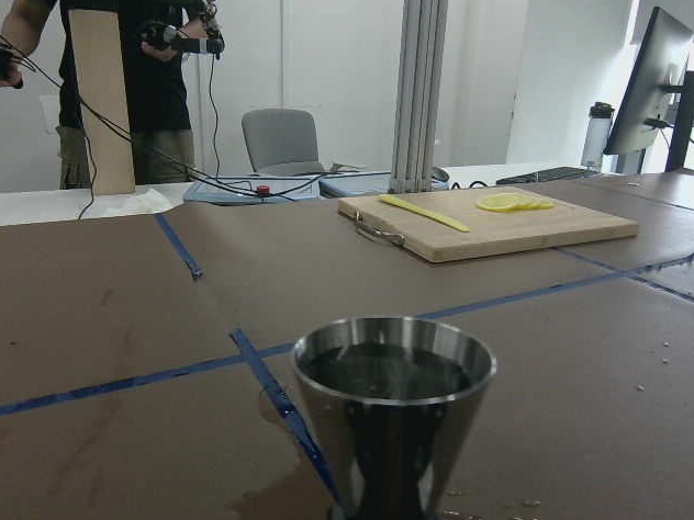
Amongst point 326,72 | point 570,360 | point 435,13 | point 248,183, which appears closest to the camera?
point 570,360

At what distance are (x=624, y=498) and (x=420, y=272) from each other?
29.8cm

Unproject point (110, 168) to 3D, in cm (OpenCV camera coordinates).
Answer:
(-54.6, -21.2, 117.9)

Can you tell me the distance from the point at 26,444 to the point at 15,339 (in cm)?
12.7

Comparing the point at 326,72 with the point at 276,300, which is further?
the point at 326,72

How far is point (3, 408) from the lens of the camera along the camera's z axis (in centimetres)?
28.8

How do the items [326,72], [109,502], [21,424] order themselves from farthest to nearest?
[326,72] → [21,424] → [109,502]

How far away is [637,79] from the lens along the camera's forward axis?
3.684ft

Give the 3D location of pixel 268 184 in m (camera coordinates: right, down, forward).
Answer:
(-0.189, -0.181, 1.229)

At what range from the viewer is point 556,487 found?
0.247 meters

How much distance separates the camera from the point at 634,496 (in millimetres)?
244

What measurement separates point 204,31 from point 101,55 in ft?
0.994

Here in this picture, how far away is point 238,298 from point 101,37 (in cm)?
94.1

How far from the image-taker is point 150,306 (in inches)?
16.53

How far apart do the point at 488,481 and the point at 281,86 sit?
262.1cm

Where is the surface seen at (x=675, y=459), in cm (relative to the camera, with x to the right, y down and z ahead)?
(17.5, 10.6, 27.0)

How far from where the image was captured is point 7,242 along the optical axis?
55.1 cm

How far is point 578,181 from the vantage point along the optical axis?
3.386ft

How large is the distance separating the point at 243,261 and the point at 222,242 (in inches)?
2.52

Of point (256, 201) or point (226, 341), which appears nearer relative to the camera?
point (226, 341)

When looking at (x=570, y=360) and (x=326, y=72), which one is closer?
(x=570, y=360)

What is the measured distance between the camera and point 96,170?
3.834 ft

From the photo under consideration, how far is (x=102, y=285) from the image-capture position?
455 millimetres
